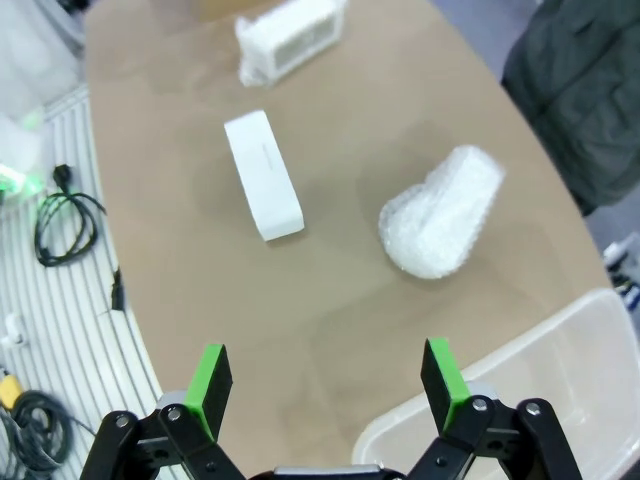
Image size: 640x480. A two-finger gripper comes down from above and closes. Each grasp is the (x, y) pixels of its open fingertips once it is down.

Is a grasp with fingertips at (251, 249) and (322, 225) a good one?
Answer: No

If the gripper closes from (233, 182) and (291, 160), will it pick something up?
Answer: Yes

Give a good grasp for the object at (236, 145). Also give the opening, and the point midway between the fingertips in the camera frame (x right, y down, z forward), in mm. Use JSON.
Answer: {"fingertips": [[234, 186], [292, 166]], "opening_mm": 67, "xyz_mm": [-62, -78, 392]}

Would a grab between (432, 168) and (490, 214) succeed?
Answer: Yes

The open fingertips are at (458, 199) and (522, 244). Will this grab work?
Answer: No

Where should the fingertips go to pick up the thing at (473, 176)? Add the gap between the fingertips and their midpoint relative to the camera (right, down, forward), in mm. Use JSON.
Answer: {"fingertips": [[426, 174], [487, 224]], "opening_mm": 86, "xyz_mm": [147, -52, 373]}

